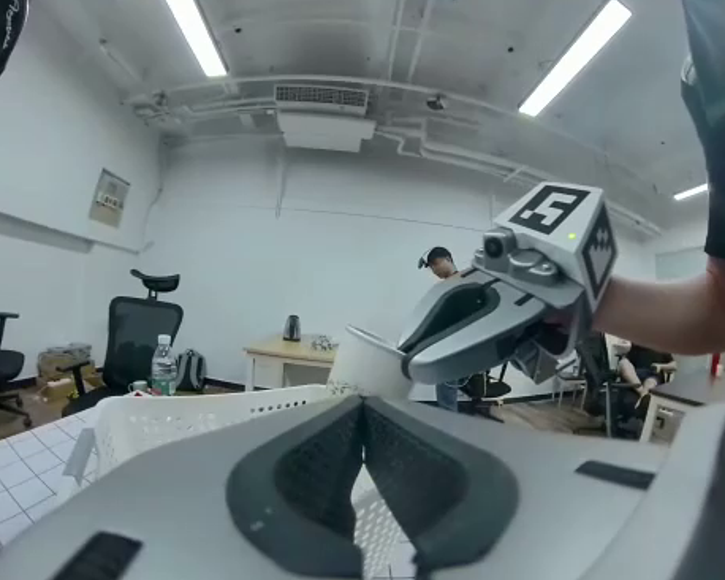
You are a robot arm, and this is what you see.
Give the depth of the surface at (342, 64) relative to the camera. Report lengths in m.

It's about 1.9 m away.

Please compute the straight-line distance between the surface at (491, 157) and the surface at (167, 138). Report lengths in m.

4.1 m

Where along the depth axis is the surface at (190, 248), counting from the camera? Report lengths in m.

Its depth is about 2.5 m.

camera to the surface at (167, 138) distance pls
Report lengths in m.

2.3 m from the camera.

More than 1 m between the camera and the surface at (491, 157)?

yes

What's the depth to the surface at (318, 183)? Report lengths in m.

Estimated at 2.6 m.

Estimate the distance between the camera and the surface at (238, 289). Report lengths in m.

Roughly 2.5 m.

